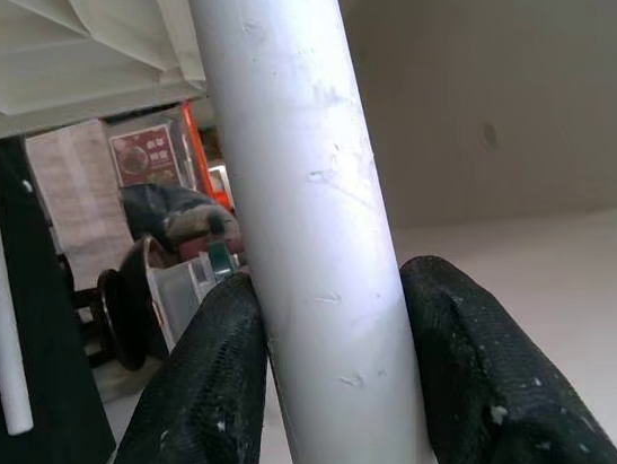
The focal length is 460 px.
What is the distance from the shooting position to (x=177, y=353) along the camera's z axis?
2.77 inches

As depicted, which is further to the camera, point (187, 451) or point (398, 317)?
point (398, 317)

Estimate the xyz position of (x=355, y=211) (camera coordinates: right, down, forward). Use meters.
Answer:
(0.008, -0.003, 0.076)

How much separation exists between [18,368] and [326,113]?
62.4 cm

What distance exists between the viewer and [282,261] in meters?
0.078

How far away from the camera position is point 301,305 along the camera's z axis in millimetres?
77

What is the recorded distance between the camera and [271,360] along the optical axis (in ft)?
0.276

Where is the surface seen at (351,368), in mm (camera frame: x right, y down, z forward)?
(7, 22, 75)

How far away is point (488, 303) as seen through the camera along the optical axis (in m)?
0.073

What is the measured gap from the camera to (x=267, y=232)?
0.259 ft

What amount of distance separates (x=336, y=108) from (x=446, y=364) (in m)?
0.044

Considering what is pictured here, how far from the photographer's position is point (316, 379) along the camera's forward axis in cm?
7.7

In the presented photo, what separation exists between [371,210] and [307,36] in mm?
31

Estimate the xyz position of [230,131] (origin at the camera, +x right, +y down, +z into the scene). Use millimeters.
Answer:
(-13, -17, 79)

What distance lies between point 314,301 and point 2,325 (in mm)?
597

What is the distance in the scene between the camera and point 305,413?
7.9 centimetres

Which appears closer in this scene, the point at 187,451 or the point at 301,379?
the point at 187,451

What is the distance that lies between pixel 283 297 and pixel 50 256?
867 mm

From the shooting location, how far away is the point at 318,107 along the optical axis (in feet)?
0.248
